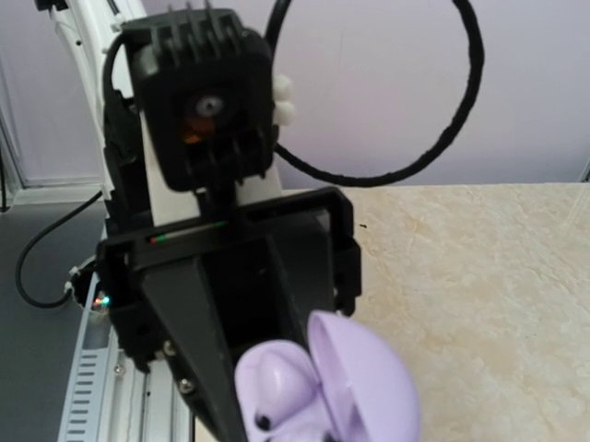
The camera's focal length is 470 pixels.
Distance of the spot at pixel (465, 417) from the lens (m)? Number only.
0.441
For the spot at pixel (83, 107) and the spot at pixel (215, 343), how much farther from the camera is the first (m)? Number only.
0.495
For this image, determine the depth of the spot at pixel (507, 139). Report lengths in m. Number only.
0.756
Say the depth of the spot at pixel (127, 415). Report lengths in m. Number only.
0.427
